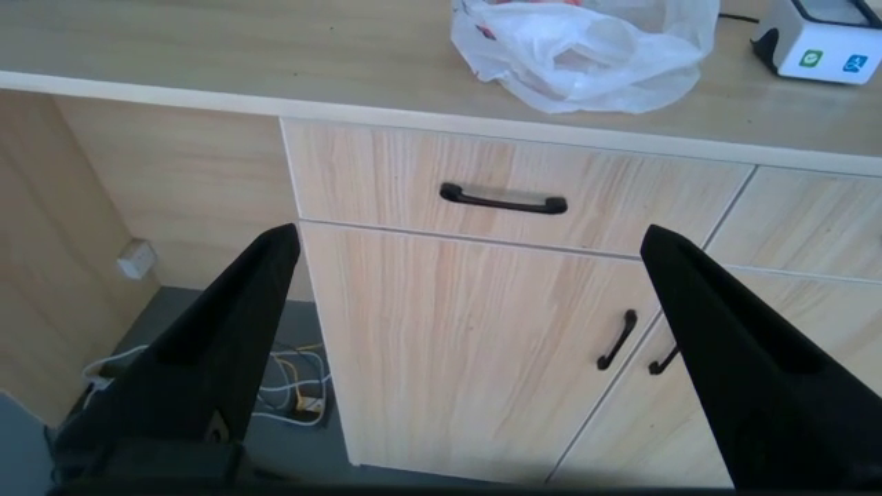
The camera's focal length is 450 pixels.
**Before I go further, how long is the drawer?**
Taking its longest dimension, the drawer measures about 16.8 inches.

